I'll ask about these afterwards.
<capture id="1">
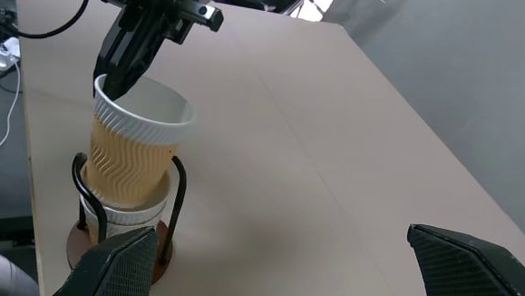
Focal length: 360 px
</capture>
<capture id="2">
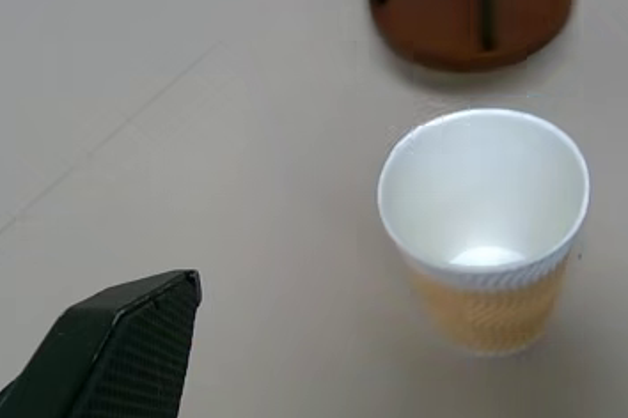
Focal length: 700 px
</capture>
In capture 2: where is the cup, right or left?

Right

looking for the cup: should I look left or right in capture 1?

Left

